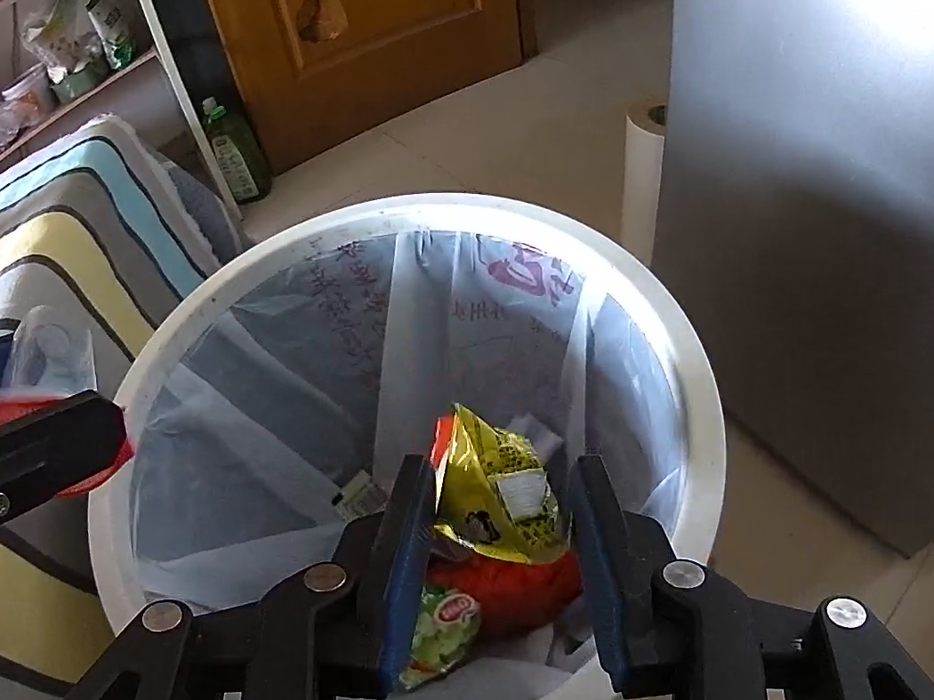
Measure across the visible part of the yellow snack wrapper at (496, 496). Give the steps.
Real span: about 2.6 cm
Edges: (472, 549), (525, 437)
Span in the image = sqrt((525 - 472)^2 + (549 - 437)^2) = 124 px
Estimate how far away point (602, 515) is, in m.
0.094
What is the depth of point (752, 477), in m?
0.607
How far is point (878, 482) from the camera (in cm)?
46.8
